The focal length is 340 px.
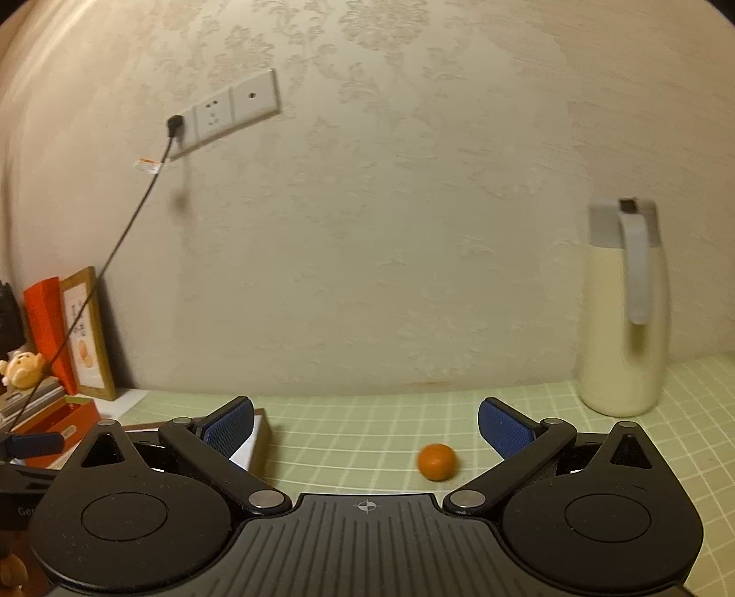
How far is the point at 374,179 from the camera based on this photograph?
0.48m

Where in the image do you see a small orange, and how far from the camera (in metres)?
(437, 462), 0.331 metres

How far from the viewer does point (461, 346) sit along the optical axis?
519 millimetres

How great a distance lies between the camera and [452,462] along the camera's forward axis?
332 millimetres

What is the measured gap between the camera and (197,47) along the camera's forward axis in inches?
18.26

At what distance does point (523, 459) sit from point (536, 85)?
0.52 meters

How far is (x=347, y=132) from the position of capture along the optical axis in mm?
464

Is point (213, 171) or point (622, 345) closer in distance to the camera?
point (622, 345)

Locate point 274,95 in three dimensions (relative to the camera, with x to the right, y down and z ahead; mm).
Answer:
(-153, -362, 464)

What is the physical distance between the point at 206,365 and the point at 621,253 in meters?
0.74

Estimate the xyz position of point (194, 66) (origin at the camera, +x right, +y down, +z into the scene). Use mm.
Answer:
(-341, -493, 478)

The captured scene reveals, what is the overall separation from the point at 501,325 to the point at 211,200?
537mm

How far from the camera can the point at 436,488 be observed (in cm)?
32.9

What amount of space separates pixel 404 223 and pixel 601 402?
1.218 feet

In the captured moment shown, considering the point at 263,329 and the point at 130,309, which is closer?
the point at 263,329

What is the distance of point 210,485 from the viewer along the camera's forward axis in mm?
63

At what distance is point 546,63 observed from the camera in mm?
352

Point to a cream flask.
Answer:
[623, 317]

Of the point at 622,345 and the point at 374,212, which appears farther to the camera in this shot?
the point at 374,212
